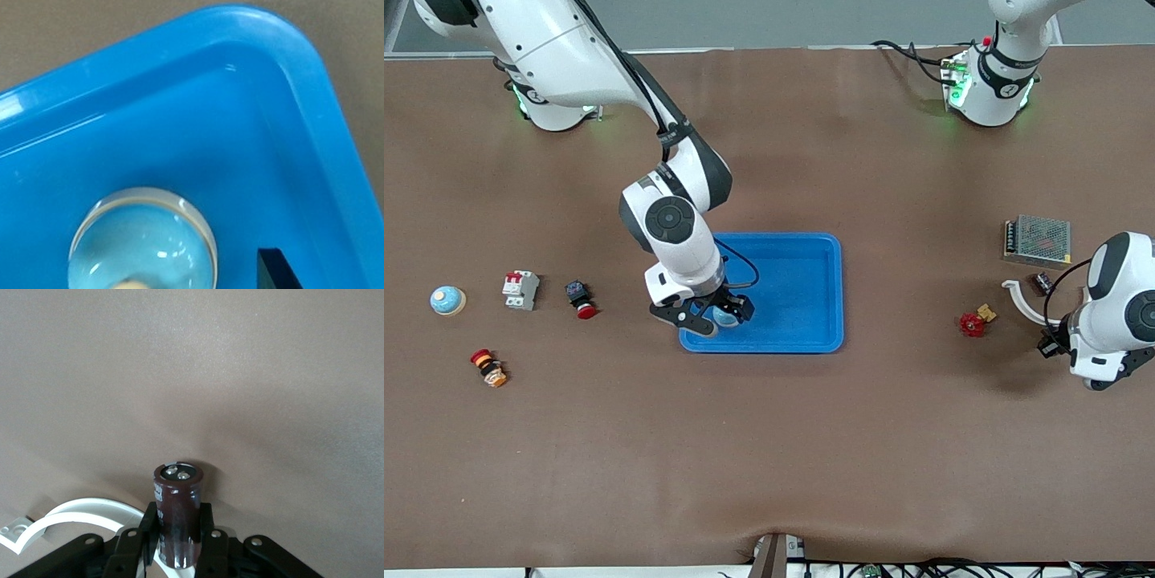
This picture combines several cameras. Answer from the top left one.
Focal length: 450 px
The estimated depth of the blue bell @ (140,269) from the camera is 0.17 m.
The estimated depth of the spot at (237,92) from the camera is 0.19 m.
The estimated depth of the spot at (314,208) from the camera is 0.19 m.
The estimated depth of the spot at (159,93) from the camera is 0.19 m.
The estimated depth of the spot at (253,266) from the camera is 0.21 m.
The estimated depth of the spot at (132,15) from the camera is 0.19 m.
